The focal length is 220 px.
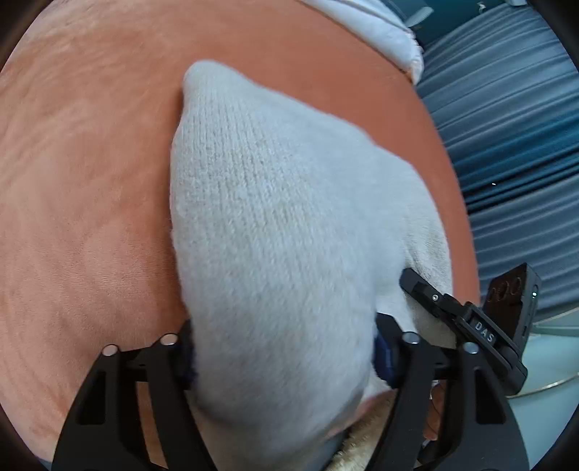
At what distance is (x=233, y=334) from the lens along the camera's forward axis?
0.073 metres

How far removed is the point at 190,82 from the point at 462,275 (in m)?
0.710

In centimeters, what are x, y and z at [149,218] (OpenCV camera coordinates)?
(-8.7, -1.1, 12.0)

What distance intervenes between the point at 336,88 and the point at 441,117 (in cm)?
156.9

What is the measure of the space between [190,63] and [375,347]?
0.277 metres

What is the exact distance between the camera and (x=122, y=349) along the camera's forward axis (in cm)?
9.0

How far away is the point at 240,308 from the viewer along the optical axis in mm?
76

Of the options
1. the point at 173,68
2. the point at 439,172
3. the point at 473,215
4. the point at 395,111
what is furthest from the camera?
the point at 473,215

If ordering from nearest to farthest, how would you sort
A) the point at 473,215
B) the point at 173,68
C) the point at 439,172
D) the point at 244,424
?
the point at 244,424 → the point at 173,68 → the point at 439,172 → the point at 473,215

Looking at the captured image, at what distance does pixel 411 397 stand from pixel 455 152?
1.718 meters

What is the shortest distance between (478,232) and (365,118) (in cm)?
130.5

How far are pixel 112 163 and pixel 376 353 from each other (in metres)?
0.188

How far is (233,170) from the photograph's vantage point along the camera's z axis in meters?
0.092

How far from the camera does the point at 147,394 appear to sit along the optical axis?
0.088 metres

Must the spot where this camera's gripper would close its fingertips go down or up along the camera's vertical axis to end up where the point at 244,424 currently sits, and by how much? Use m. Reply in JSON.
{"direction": "down", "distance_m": 0.044}

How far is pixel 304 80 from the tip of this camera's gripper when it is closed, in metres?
0.299

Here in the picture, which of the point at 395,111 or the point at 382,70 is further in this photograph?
the point at 382,70

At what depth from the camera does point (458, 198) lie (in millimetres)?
687

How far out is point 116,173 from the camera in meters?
0.111

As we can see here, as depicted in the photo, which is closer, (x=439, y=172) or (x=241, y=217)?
(x=241, y=217)

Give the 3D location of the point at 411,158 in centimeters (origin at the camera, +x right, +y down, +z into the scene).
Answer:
(27.9, -17.7, 43.0)

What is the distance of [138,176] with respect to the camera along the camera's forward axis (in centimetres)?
12.0

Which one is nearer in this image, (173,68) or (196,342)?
(196,342)

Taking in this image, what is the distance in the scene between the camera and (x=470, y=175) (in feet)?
3.534

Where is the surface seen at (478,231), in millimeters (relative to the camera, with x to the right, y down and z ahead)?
(1222, -26, 1044)

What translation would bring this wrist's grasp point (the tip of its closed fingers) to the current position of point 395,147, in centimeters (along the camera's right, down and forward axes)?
(21.6, -21.3, 25.7)

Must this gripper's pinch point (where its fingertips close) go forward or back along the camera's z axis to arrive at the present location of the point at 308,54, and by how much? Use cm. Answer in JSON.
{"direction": "forward", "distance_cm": 18.4}
